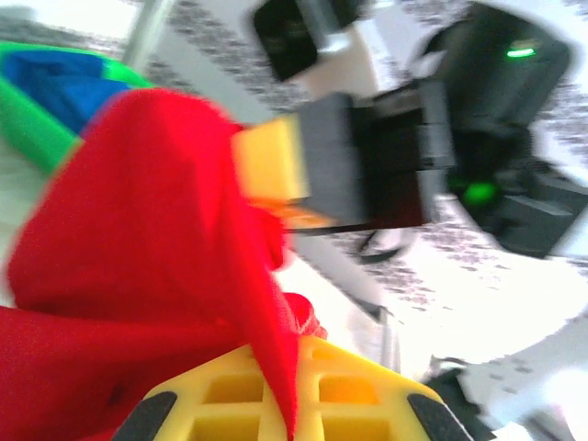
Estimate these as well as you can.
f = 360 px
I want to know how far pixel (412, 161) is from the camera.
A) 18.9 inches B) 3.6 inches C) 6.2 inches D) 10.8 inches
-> C) 6.2 inches
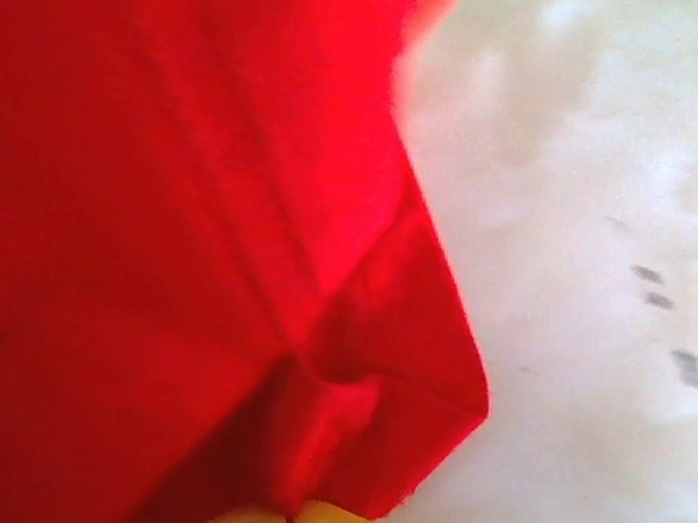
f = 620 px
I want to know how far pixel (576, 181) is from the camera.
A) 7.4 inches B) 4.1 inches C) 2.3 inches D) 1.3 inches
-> B) 4.1 inches
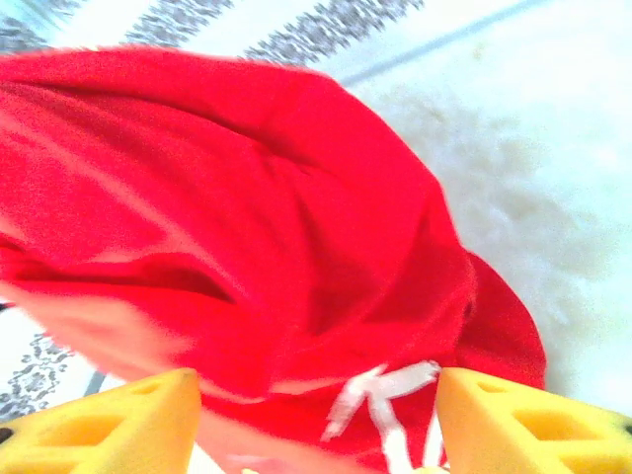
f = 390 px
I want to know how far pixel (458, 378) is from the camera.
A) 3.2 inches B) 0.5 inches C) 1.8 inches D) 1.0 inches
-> A) 3.2 inches
